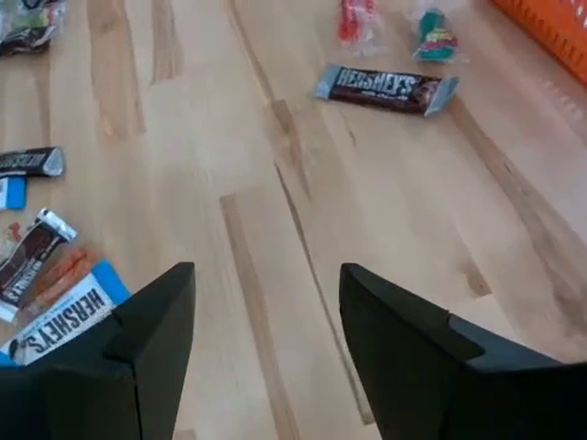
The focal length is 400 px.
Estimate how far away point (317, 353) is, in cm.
21.9
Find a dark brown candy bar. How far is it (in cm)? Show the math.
Position in the image: (400, 92)
Edge pixels: (318, 83), (450, 97)
Size in the image = sqrt((450 - 318)^2 + (97 - 83)^2) = 133 px
Actual size ≈ 8.9 cm
Depth = focal length * actual size / size in the image = 400 * 8.9 / 133 = 26.8 cm
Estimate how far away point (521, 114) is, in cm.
25.0
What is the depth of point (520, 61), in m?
0.265
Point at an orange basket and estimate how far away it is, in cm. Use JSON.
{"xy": [581, 28], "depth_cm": 22.8}
